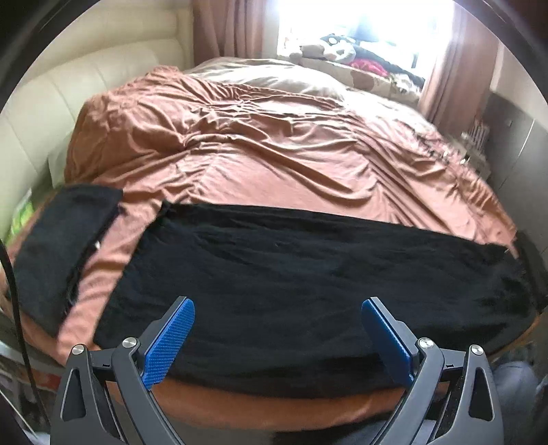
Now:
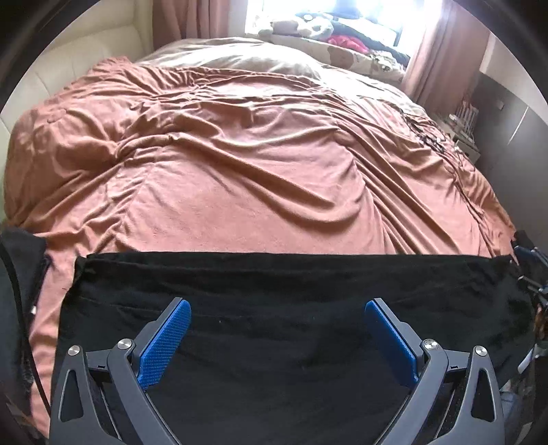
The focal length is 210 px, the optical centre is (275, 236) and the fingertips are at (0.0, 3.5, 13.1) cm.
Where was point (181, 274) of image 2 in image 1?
[250, 216]
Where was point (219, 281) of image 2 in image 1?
[276, 222]
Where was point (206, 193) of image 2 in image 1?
[261, 175]
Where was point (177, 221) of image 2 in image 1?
[241, 190]
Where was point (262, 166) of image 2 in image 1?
[301, 162]
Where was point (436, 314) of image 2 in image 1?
[431, 268]
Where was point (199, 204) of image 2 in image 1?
[257, 181]
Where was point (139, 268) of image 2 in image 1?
[216, 211]
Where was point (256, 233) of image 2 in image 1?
[299, 201]
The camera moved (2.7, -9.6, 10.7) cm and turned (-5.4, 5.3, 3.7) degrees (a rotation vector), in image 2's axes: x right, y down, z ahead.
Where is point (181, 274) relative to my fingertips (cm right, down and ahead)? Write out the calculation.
Same point in image 1: (250, 216)
Lens distortion: small
With the camera's turn undone = (250, 216) rotated by (5.4, -5.3, -3.7) degrees = (228, 198)
Parallax in y = 198 − 274 = -76 px
Pixels from centre = 198 − 236 = -38 px
Depth = (focal length × move down − pixels from centre × move ahead) / parallax = (210 × (-9.6) − (-38) × 10.7) / (-76) = (-2016 − (-406.6)) / (-76) = -1609.4 / (-76) = 21.2 cm
Right of the camera ≈ -10.4 cm
Down from the camera ≈ 4.2 cm
From the fingertips = (right, down, depth) − fingertips = (-10.4, 4.2, 21.2) − (0.0, 3.5, 13.1) = (-10.4, 0.7, 8.1) cm
Would the fingertips close on that exact spot? no
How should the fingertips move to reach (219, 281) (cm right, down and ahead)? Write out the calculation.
Same point in image 1: (276, 222)
Lens distortion: small
With the camera's turn undone = (276, 222) rotated by (5.4, -5.3, -3.7) degrees = (255, 202)
Parallax in y = 202 − 281 = -79 px
Pixels from centre = 202 − 236 = -34 px
Depth = (focal length × move down − pixels from centre × move ahead) / parallax = (210 × (-9.6) − (-34) × 10.7) / (-79) = (-2016 − (-363.8)) / (-79) = -1652.2 / (-79) = 20.9 cm
Right of the camera ≈ -5.9 cm
Down from the camera ≈ 4.7 cm
From the fingertips = (right, down, depth) − fingertips = (-5.9, 4.7, 20.9) − (0.0, 3.5, 13.1) = (-5.9, 1.2, 7.8) cm
Would the fingertips close on that exact spot? no
